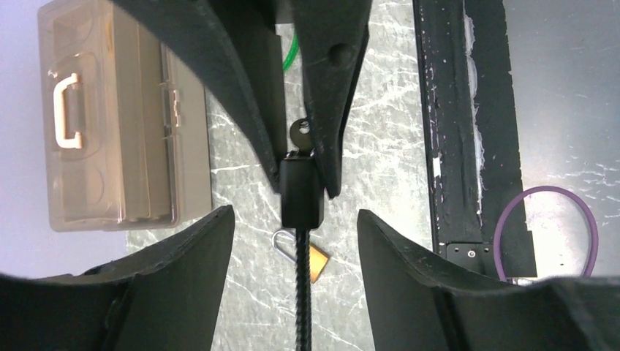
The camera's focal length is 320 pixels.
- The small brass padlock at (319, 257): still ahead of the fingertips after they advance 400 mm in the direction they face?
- no
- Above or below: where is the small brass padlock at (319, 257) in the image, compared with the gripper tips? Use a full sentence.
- In the image, the small brass padlock at (319, 257) is below the gripper tips.
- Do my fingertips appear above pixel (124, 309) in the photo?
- Yes.
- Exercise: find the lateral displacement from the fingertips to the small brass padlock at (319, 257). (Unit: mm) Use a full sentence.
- For the fingers to line up with the small brass padlock at (319, 257), the hand should shift 23 mm right.
